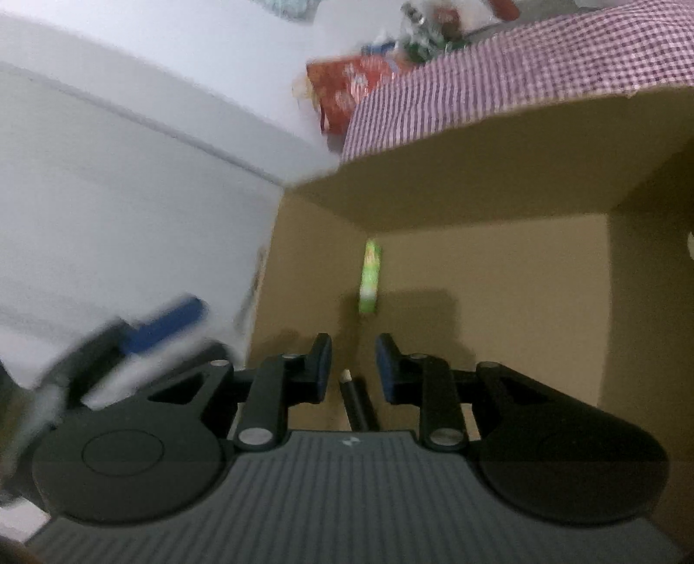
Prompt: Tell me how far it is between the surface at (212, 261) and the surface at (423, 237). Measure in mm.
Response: 1107 millimetres

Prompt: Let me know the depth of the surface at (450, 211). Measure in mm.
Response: 239 millimetres

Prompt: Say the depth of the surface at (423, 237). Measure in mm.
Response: 287 millimetres

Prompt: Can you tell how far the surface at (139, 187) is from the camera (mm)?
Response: 955 millimetres

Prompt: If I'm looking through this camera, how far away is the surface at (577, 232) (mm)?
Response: 186 millimetres

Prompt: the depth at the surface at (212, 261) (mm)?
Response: 1199 millimetres

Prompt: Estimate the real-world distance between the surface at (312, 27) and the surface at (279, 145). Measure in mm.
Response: 603 millimetres

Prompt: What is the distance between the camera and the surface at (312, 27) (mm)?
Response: 1073 millimetres

